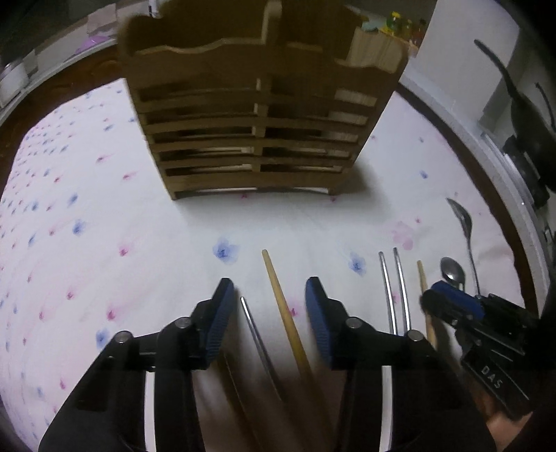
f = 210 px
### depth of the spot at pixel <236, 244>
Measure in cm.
around 14.7 cm

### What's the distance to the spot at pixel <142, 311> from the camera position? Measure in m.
around 0.115 m

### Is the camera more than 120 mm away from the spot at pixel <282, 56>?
no

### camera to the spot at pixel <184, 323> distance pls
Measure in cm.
around 8.0 cm

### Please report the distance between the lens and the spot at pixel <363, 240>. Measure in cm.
around 16.0 cm

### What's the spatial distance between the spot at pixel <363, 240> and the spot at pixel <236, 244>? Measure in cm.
around 10.0 cm

